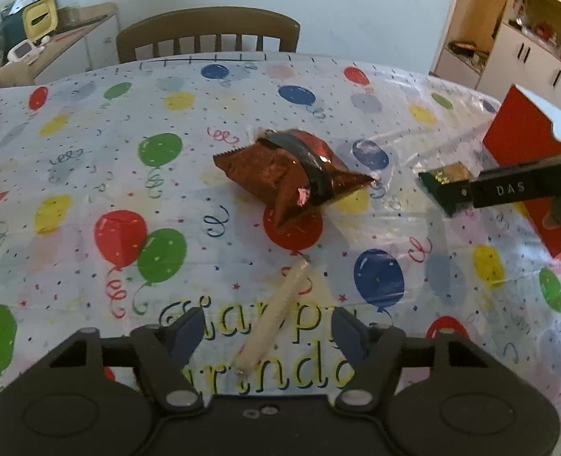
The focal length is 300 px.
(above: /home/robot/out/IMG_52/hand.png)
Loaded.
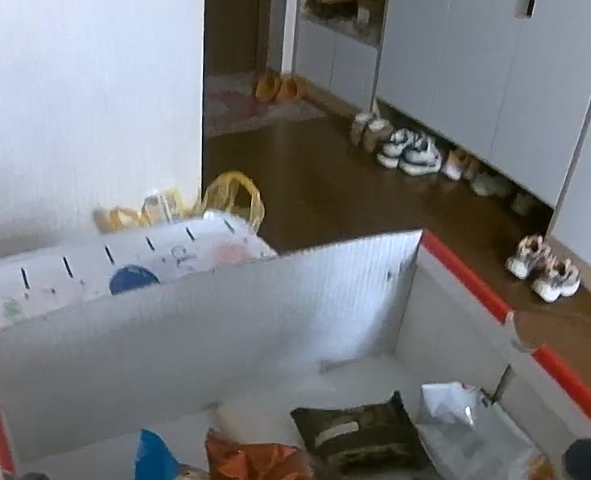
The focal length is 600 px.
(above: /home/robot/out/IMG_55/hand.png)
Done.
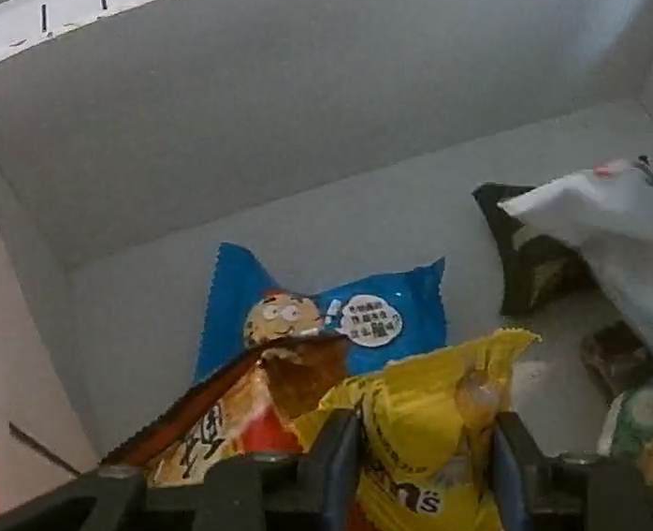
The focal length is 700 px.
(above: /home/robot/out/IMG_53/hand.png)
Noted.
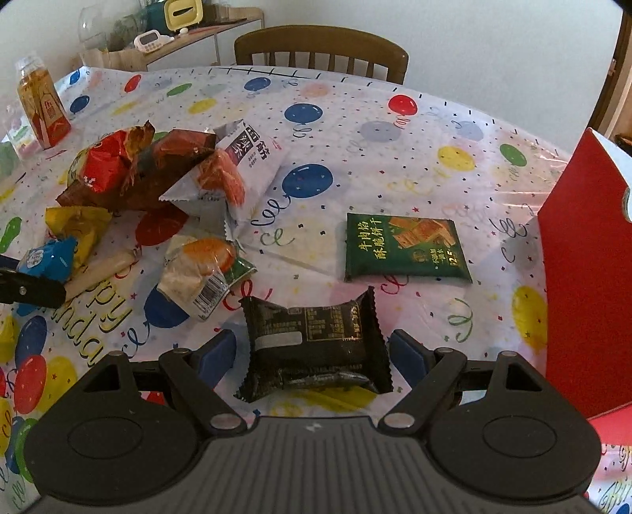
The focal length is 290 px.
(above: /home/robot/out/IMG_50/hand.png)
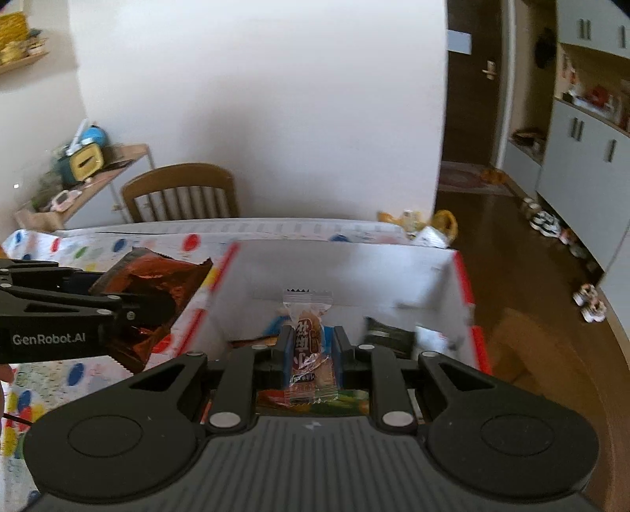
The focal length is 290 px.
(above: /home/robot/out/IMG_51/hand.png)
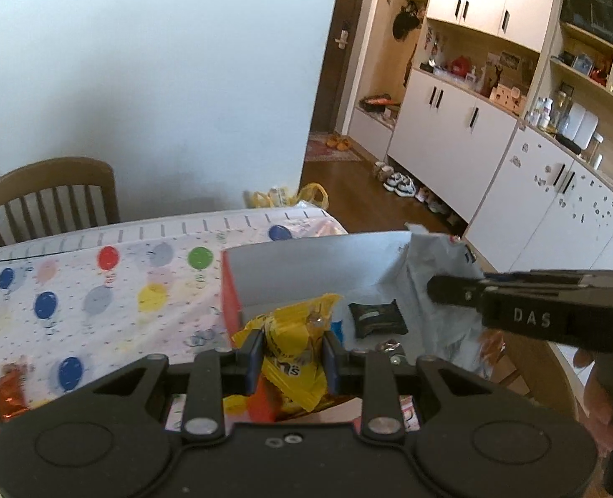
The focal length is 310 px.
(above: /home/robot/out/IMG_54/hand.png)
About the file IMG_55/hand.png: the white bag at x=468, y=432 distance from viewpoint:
33 cm
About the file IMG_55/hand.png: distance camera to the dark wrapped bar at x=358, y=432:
34 cm
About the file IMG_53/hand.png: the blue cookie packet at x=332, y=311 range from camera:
22 cm
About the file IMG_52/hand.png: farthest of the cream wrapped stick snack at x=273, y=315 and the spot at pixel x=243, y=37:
the spot at pixel x=243, y=37
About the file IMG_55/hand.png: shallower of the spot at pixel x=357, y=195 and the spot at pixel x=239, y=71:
the spot at pixel x=357, y=195
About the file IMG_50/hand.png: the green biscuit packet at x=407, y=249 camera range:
18 cm
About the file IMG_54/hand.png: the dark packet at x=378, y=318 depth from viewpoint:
40 cm
